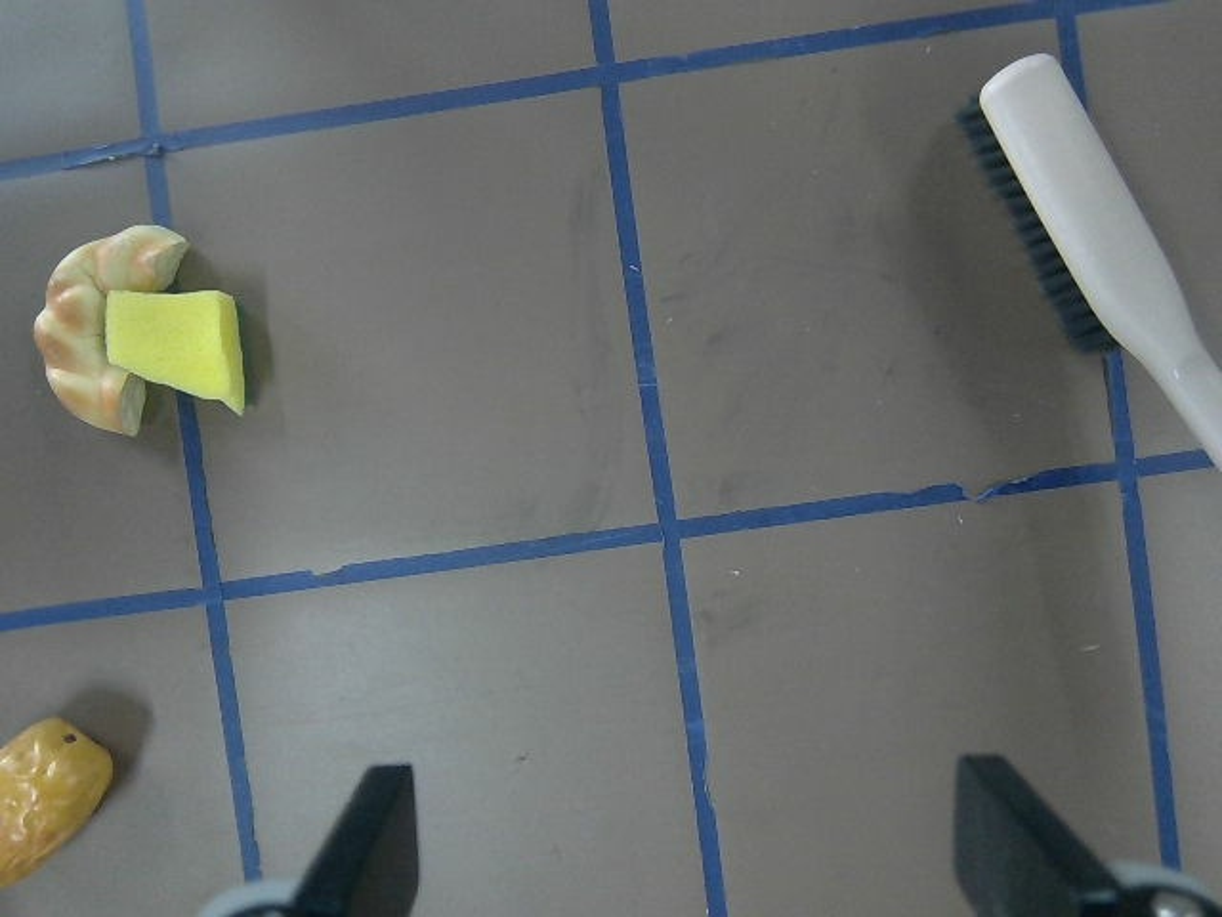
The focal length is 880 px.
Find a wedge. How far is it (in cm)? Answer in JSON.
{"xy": [174, 346], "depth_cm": 44.4}
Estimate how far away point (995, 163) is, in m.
0.453
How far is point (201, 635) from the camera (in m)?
0.474
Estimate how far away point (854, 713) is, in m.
0.464
